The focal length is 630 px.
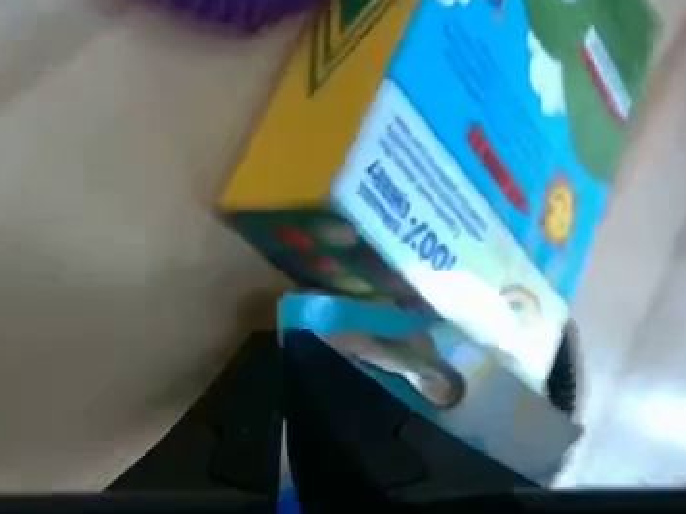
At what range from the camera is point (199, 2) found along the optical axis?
3.69 inches

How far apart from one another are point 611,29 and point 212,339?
108 mm

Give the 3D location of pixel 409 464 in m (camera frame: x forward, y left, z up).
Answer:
(0.064, -0.006, -0.021)

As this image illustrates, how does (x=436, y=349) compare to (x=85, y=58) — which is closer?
(x=85, y=58)

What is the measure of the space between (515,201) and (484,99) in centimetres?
2.0

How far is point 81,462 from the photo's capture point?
0.285 ft

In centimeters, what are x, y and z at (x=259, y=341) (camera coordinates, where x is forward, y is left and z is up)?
(10.0, 1.4, -1.4)

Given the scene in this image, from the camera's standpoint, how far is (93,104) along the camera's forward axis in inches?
3.39

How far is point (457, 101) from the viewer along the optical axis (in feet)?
0.354

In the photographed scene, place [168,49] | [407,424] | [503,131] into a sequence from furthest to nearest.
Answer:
[503,131] → [168,49] → [407,424]

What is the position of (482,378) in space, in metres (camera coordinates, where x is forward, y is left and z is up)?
(0.117, -0.024, -0.021)

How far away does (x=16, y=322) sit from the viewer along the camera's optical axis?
7.9 cm

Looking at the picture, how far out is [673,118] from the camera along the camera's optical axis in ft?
0.825

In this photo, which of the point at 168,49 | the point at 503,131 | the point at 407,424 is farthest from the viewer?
the point at 503,131

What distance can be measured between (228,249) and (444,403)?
0.046 m

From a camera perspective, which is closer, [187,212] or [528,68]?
[187,212]

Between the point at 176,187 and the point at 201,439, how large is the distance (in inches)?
1.76

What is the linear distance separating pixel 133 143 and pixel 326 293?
0.141ft

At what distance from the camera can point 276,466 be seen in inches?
2.54

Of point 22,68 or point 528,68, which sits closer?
point 22,68

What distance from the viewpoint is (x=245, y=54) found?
0.106m

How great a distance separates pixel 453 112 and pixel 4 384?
80mm

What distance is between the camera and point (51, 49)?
81 millimetres
